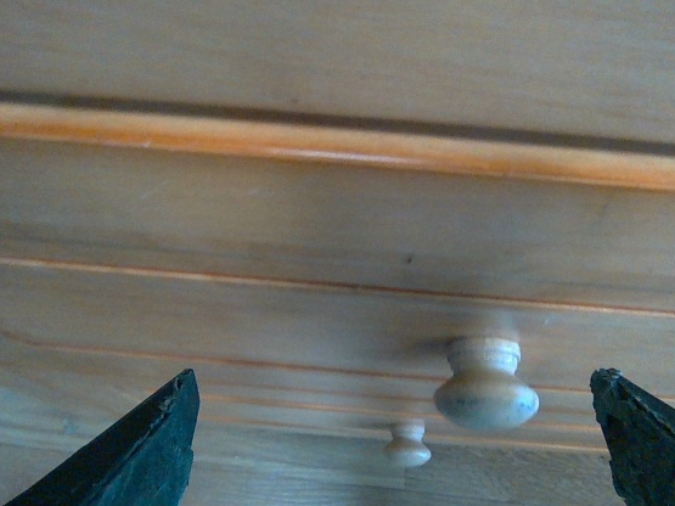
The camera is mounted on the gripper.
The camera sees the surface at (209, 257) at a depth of 83 mm.
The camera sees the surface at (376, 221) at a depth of 68 mm.
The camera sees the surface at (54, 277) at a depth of 97 mm.
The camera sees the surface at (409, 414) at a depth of 219 mm.
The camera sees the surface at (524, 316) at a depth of 99 mm.
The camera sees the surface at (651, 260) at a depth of 73 mm.
